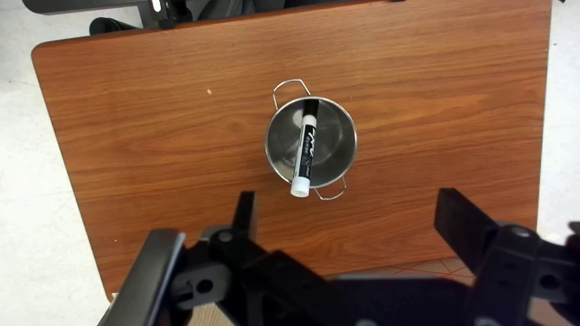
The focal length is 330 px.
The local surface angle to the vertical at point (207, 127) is 90 degrees.
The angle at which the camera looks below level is 74 degrees.
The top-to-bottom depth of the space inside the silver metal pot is 0.071 metres.
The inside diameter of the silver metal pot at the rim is 0.089 metres.
